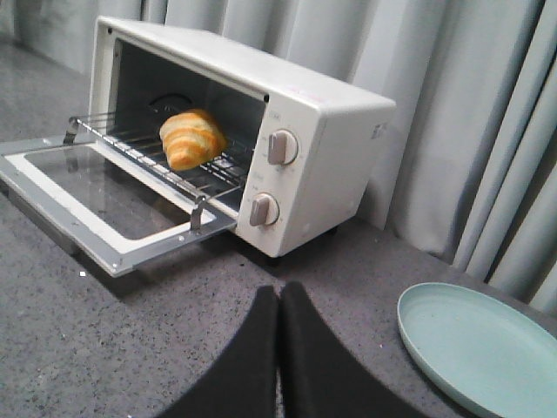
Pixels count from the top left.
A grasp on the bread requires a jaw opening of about 0.072 meters.
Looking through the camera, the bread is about 0.510 meters away.
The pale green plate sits 0.458 meters from the camera.
